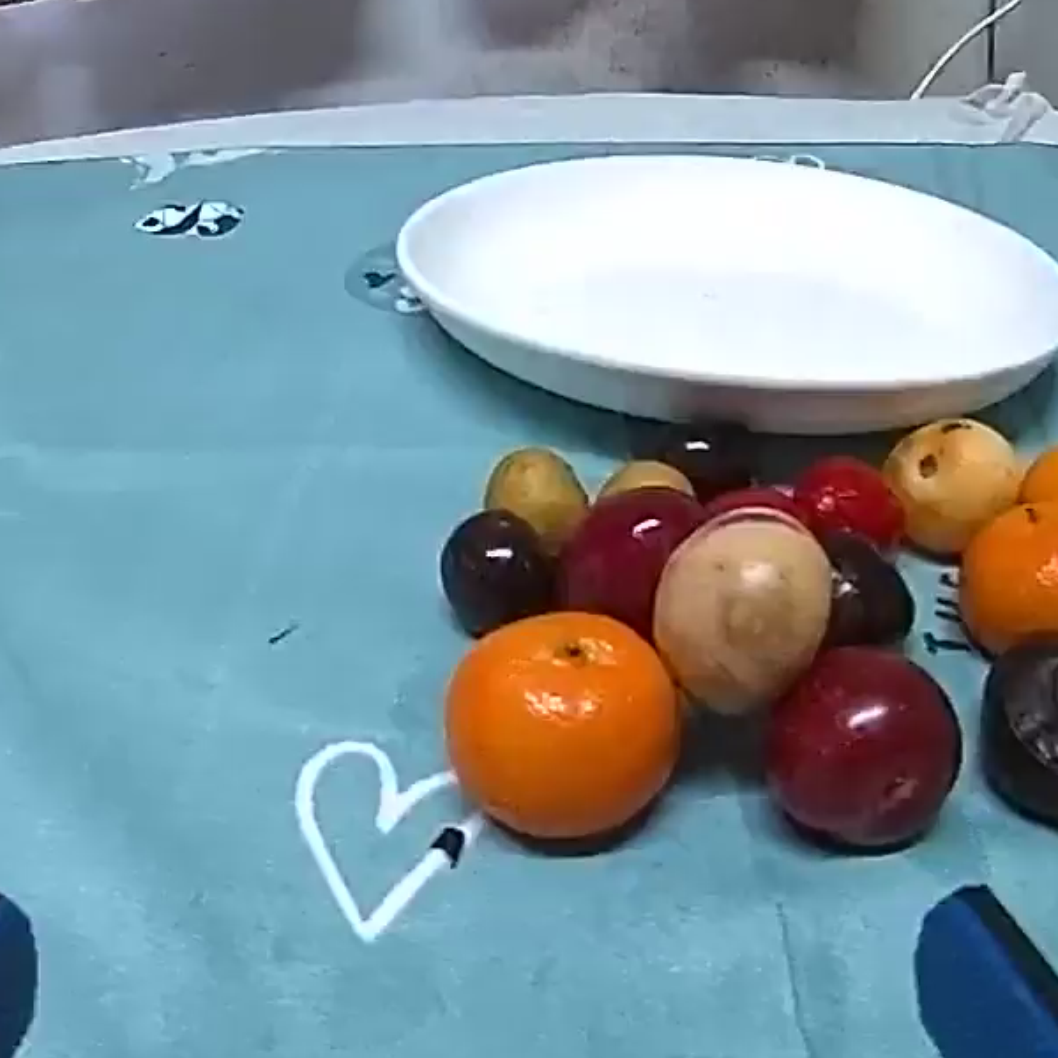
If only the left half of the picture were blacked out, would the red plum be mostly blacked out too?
No
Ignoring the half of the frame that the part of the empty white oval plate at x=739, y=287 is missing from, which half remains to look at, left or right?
Right
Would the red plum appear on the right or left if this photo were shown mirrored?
Left
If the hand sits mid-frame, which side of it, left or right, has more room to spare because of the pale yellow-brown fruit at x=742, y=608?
Left
